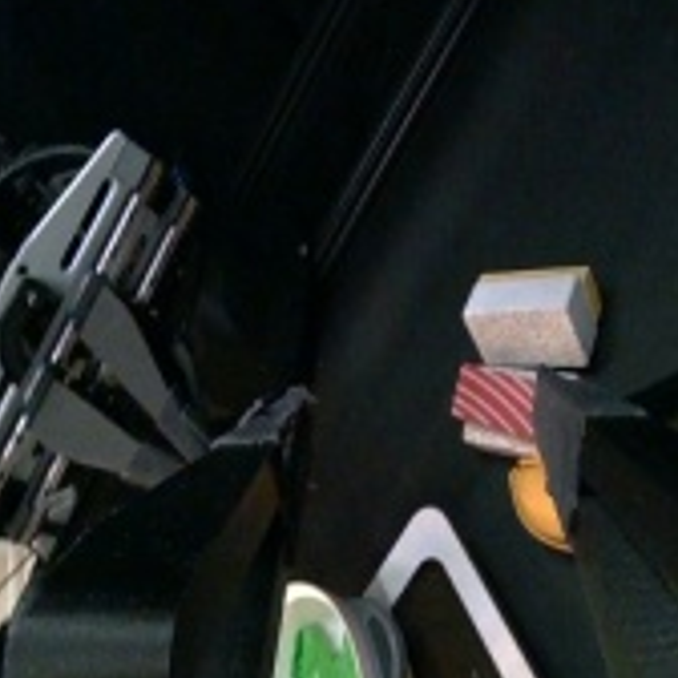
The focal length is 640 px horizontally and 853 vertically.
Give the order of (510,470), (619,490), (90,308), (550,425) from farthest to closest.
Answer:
1. (510,470)
2. (90,308)
3. (550,425)
4. (619,490)

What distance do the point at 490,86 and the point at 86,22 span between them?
15.20 inches

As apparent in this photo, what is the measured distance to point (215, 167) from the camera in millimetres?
711

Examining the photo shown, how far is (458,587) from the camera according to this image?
0.352m

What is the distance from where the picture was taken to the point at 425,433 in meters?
0.435

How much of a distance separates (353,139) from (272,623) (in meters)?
0.496

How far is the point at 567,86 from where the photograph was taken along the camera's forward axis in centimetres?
42.4

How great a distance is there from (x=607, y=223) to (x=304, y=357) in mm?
261

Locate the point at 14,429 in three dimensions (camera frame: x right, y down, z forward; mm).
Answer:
(-147, 31, 301)

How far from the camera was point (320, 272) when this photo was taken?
55.8cm

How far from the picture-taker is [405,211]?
511mm

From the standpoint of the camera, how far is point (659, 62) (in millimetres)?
375

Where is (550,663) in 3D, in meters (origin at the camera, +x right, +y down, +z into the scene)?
(0.113, 0.130, 0.329)

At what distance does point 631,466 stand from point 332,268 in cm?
47.1

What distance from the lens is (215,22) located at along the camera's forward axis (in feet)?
2.131

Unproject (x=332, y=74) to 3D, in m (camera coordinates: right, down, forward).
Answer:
(-0.005, -0.198, 0.634)

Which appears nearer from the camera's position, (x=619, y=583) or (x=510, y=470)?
(x=619, y=583)

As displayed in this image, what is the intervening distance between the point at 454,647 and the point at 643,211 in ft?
0.713

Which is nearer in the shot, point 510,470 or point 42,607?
point 42,607

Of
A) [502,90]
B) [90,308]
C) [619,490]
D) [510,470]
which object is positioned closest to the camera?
[619,490]

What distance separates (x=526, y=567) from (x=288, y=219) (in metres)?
0.321

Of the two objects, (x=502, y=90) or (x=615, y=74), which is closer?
(x=615, y=74)

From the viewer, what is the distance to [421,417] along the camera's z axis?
0.441m
